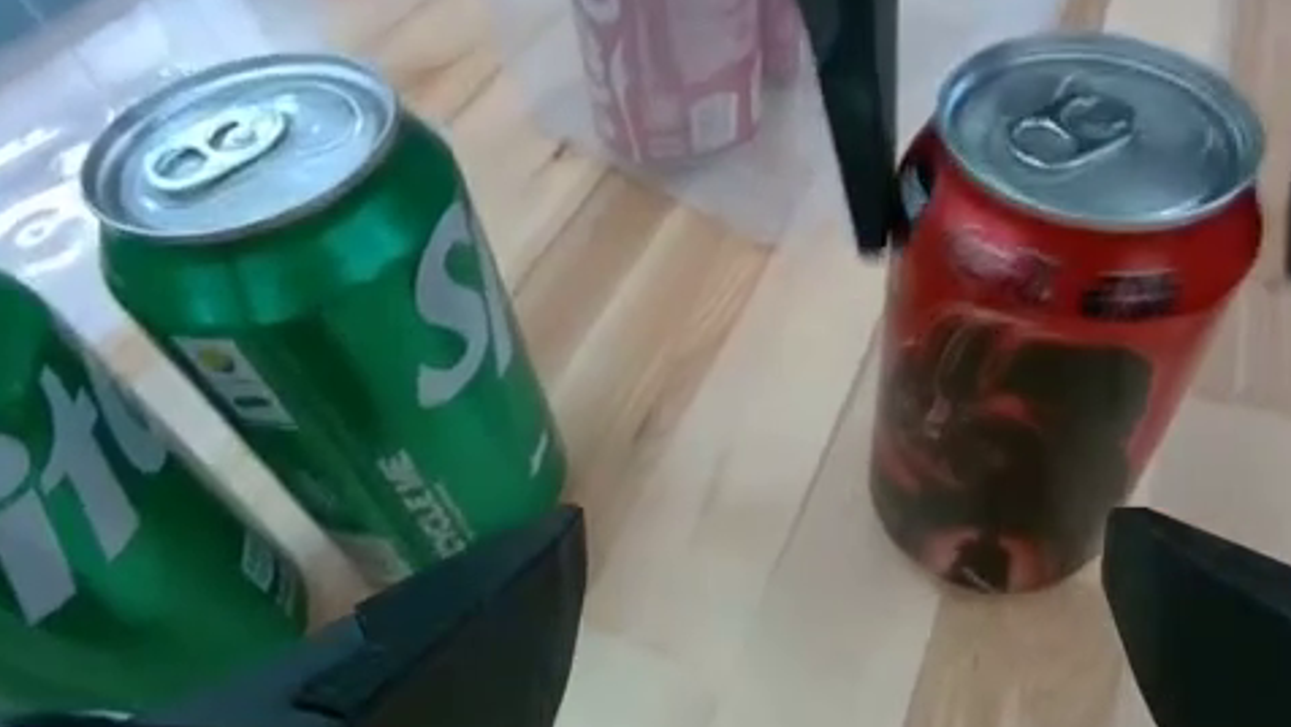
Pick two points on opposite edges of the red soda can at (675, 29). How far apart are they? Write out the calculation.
Real span ~ 6.2 cm
Endpoints: (578, 33), (757, 26)
Apparent span = sqrt((757 - 578)**2 + (33 - 26)**2) = 179 px
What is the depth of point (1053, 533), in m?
0.19
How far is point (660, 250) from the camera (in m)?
0.31
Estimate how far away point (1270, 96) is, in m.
0.36
